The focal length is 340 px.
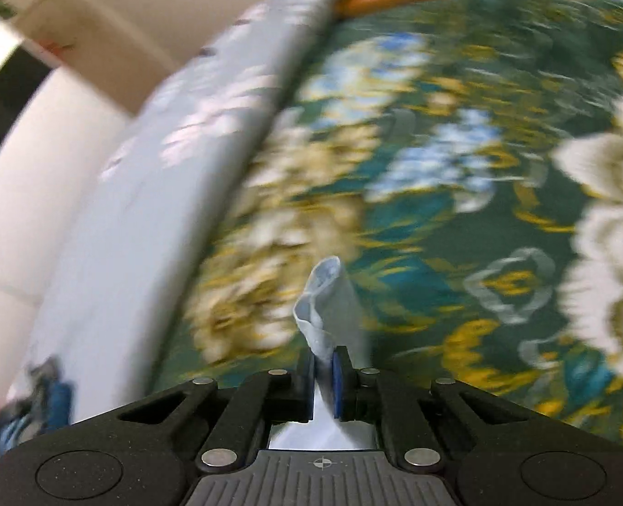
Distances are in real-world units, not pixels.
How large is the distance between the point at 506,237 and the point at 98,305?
0.576 meters

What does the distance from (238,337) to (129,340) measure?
0.167m

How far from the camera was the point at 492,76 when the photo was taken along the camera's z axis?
27.0 cm

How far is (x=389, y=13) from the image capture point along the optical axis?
17.79 inches

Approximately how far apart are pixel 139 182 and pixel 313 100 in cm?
36.9

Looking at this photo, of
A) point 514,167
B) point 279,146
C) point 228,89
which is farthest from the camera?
point 228,89

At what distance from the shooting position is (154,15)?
205.3 cm

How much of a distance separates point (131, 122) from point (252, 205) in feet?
5.148

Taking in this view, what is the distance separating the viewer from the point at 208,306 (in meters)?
0.373

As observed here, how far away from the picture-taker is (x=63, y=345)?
1.909ft

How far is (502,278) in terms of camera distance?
0.642 ft

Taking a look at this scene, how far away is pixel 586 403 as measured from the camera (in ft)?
0.424

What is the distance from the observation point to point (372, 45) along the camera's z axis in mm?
426

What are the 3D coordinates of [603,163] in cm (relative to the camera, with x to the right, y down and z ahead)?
(20.8, -7.0, 17.4)

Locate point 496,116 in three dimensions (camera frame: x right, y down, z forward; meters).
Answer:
(0.158, -0.121, 0.249)

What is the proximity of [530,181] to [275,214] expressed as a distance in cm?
25.7

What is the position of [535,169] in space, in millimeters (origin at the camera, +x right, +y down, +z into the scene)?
(164, -65, 210)

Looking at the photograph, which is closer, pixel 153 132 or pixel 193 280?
pixel 193 280

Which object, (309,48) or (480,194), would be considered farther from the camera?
(309,48)

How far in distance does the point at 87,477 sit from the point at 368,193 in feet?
0.954

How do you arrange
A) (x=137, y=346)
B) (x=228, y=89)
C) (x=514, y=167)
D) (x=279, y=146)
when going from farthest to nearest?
1. (x=228, y=89)
2. (x=279, y=146)
3. (x=137, y=346)
4. (x=514, y=167)

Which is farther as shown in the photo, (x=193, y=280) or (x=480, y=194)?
(x=193, y=280)

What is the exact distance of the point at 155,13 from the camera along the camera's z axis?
2032 millimetres
